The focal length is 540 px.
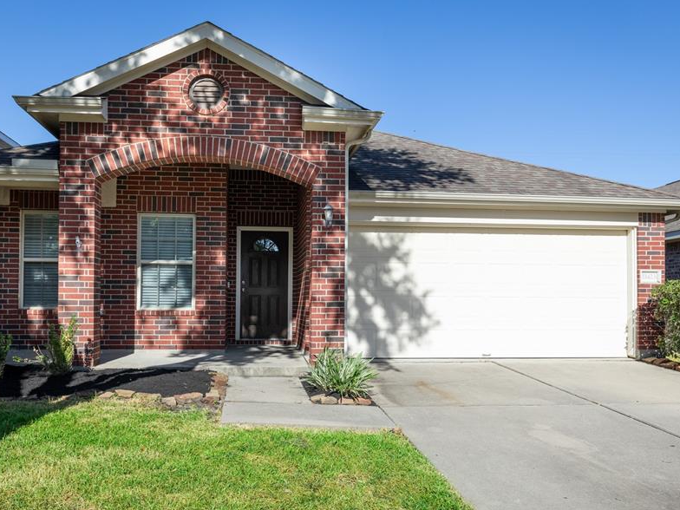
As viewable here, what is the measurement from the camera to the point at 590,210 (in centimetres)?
1011

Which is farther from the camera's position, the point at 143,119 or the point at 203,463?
the point at 143,119

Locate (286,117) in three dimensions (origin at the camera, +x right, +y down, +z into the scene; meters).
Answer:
(-0.82, -2.10, 8.26)

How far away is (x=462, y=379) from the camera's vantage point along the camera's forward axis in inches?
319

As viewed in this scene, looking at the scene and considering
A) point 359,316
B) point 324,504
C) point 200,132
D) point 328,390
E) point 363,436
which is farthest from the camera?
point 359,316

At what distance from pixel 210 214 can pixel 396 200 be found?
329 centimetres

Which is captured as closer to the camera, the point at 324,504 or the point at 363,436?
the point at 324,504

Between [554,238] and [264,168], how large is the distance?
5578 millimetres

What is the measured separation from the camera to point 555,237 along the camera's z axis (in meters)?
10.2

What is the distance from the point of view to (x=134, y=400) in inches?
237

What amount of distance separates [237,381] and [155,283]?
9.53 ft

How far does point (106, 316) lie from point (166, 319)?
102 centimetres

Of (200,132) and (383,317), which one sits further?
(383,317)

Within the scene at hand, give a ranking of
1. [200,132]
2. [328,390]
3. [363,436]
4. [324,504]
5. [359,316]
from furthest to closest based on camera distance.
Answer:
[359,316] → [200,132] → [328,390] → [363,436] → [324,504]

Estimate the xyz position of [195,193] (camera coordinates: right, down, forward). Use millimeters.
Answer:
(-2566, -1085, 9453)

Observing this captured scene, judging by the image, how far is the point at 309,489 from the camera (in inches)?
150

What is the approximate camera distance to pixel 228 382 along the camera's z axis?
24.4ft

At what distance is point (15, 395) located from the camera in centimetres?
610

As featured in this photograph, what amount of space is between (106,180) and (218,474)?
18.3ft

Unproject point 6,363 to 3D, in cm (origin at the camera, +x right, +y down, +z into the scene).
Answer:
(-490, 160, 763)

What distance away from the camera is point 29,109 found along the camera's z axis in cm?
755

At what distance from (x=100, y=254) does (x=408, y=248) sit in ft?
17.1

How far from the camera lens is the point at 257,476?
3988 mm
